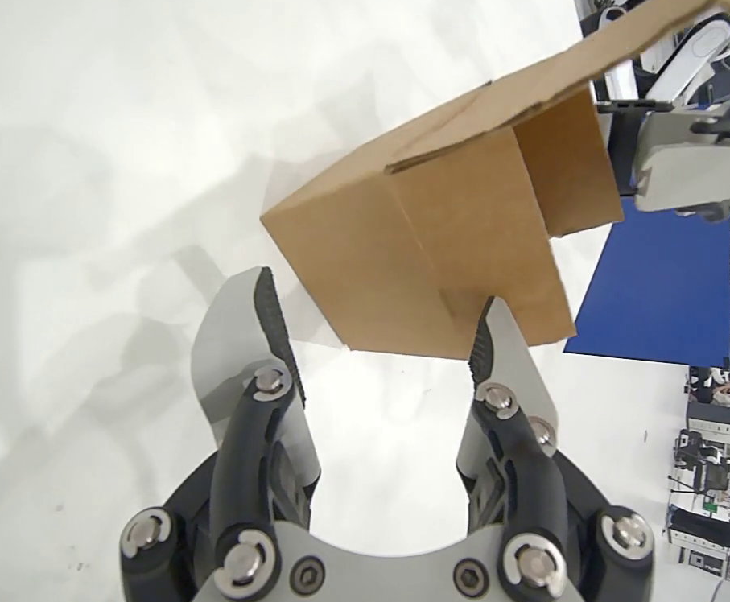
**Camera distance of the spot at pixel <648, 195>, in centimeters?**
roughly 13.4 cm

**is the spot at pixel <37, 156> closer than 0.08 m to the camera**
no

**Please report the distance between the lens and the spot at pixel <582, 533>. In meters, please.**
roughly 0.068 m

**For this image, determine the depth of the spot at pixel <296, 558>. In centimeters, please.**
roughly 6.0 cm

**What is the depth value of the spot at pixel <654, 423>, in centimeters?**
roughly 446.1 cm

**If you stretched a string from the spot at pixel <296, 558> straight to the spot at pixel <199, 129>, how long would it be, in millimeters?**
roughly 153 mm

